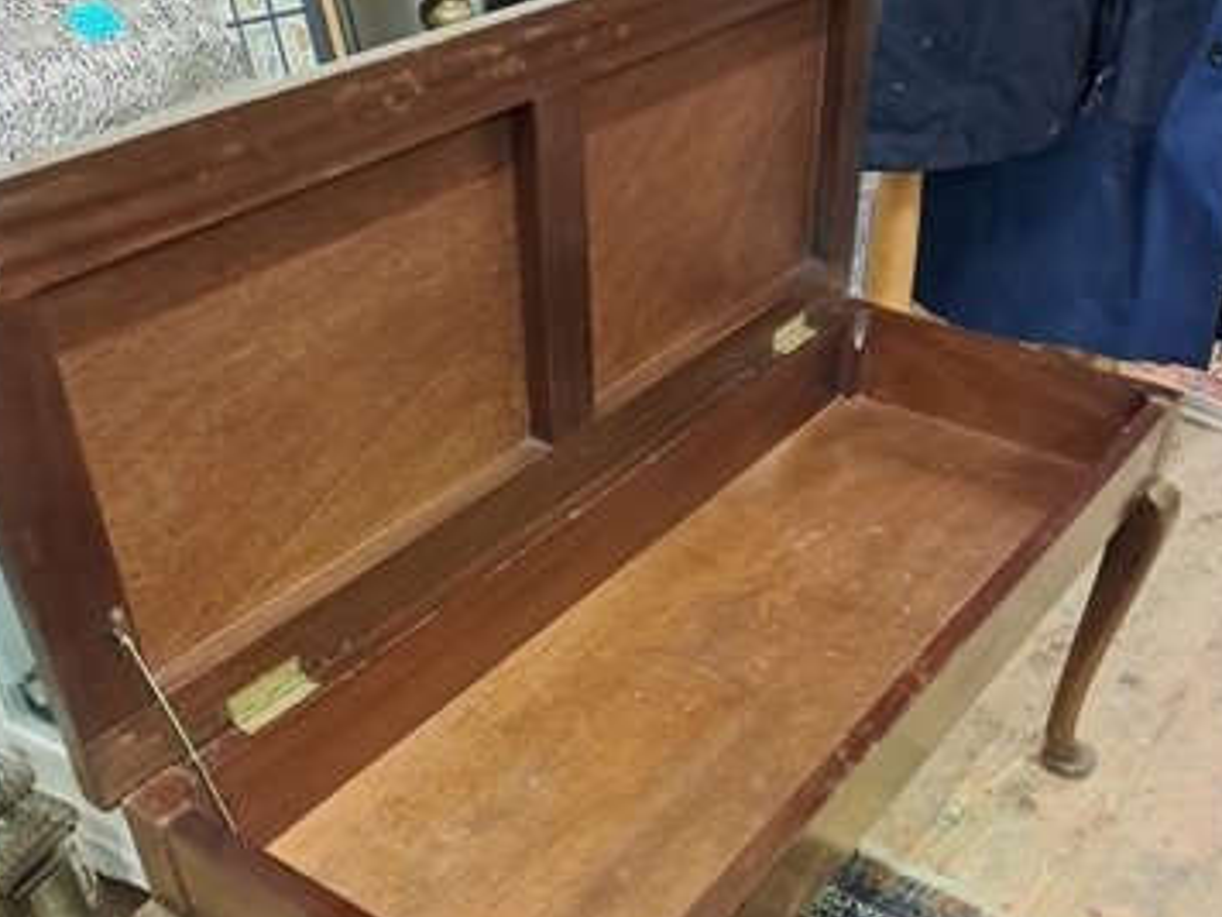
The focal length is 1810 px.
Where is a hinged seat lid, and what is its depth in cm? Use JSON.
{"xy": [396, 321], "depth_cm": 134.1}
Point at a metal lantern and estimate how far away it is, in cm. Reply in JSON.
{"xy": [36, 887], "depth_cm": 173.5}
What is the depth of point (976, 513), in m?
1.76
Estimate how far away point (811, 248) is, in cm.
179.4
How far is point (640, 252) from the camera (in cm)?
155.8
